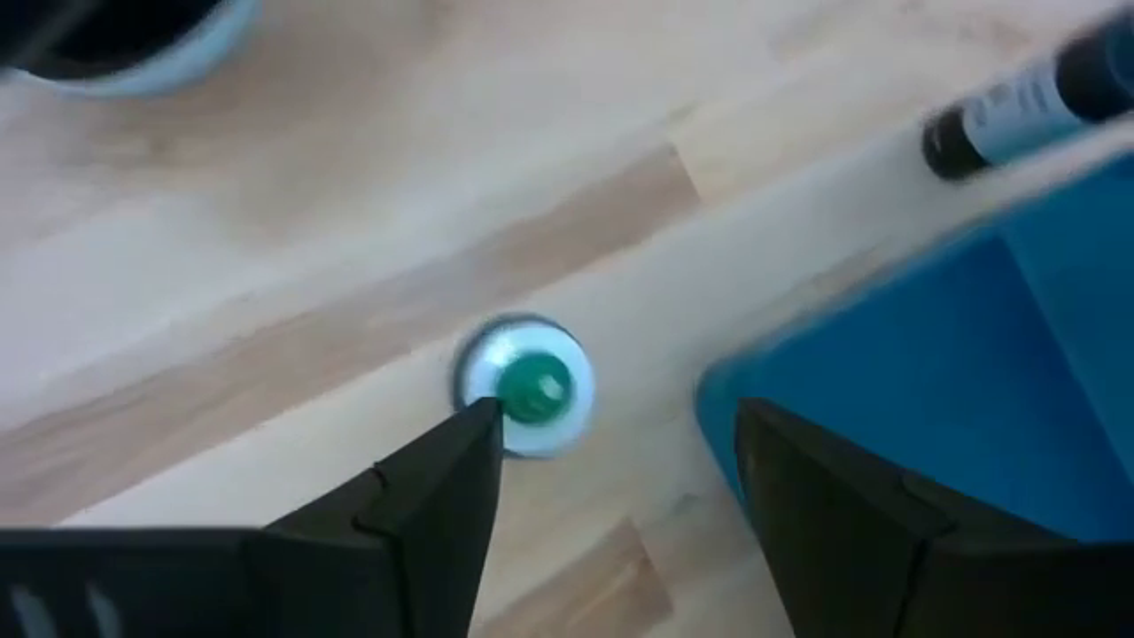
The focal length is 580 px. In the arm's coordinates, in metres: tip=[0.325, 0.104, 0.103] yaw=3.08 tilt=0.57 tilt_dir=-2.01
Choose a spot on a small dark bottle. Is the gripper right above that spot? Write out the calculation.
Small dark bottle: at (1069, 94)
Spot straight below the gripper: (539, 425)
Error right in the picture ≈ 0.172 m
Error up in the picture ≈ 0.110 m
Picture right, in the arm's axes = (cos(yaw), sin(yaw)) = (cos(3.08), sin(3.08)) = (-0.998, 0.062)
Picture up, in the arm's axes = (-sin(yaw), cos(yaw)) = (-0.062, -0.998)
Move = error right × picture right + error up × picture up = 0.172 × (-0.998, 0.062) + 0.110 × (-0.062, -0.998) = (-0.178, -0.099) m
Target = tip + move = (0.325, 0.104) + (-0.178, -0.099) = (0.147, 0.005) m
Length of the move = √((-0.178)² + (-0.099)²) = 0.204 m
Lined up (within 0.02 m)? 0.204 ≥ 0.02, so no
